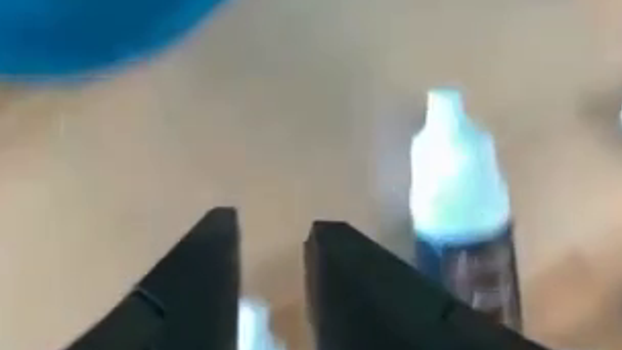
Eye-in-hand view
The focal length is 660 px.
**How far does the camera sit from the spot at (x=606, y=303)?**
around 17.0 cm

**How far does the camera sit from the spot at (x=176, y=134)?**
around 12.6 cm

**How far does the camera sit from the spot at (x=1, y=142)?**
around 11.6 cm

**How far does the camera sit from the spot at (x=17, y=250)?**
around 12.2 cm

**How far does the camera sit from the spot at (x=76, y=125)?**
around 12.0 cm

**How far does the camera sit from the spot at (x=463, y=334)?**
around 7.0 cm

